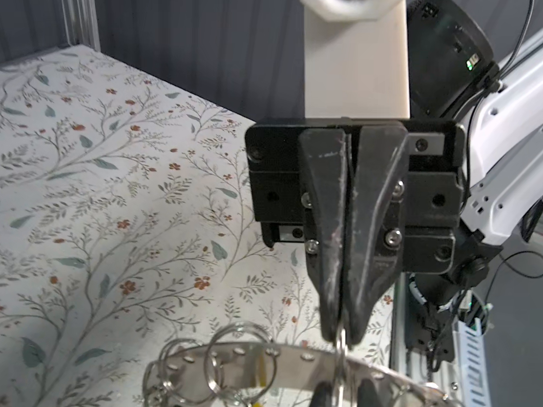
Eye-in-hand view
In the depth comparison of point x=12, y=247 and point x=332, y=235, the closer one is point x=332, y=235.
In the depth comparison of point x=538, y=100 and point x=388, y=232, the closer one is point x=388, y=232.
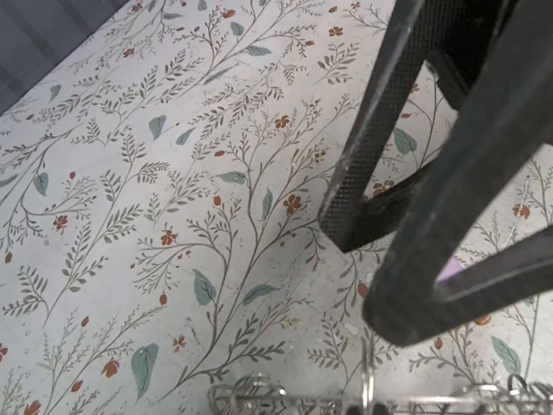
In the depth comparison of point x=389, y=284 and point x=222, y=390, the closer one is point x=389, y=284.
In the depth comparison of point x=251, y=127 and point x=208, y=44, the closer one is point x=251, y=127.
